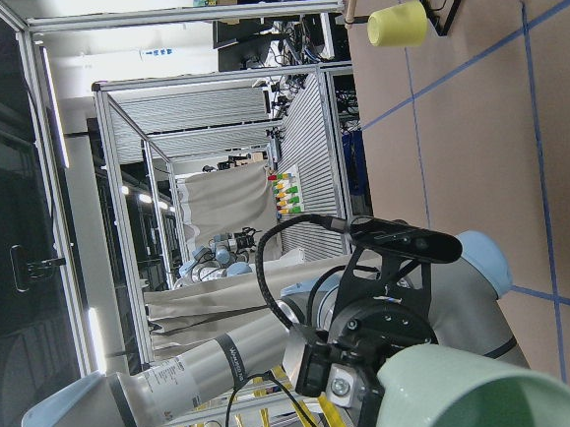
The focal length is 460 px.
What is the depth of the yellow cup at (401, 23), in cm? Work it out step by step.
Actual size ≈ 10.2 cm
Edges: (368, 23), (427, 23)
Size in pixels = 427 − 368 = 59 px
Depth = focal length × actual size ÷ size in pixels = 460 × 10.2 ÷ 59 = 79.5 cm
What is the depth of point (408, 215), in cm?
120.5
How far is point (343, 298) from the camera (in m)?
0.337
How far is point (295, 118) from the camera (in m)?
2.645
